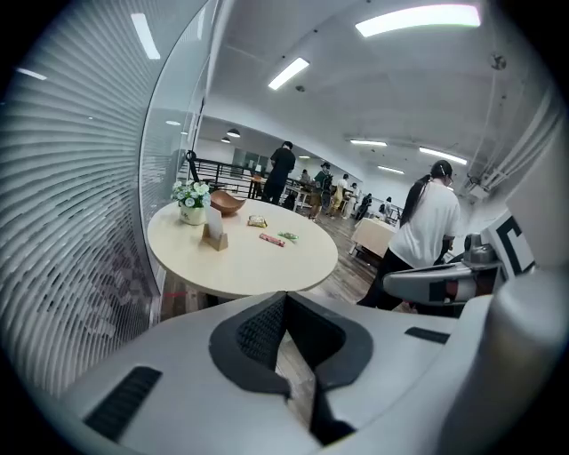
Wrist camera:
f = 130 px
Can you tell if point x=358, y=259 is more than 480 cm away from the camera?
no
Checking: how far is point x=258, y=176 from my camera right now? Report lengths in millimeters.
about 3331 mm
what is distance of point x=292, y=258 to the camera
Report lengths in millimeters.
about 504 mm
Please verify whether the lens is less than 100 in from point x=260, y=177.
no
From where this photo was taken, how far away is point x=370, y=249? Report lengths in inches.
about 83.8 in
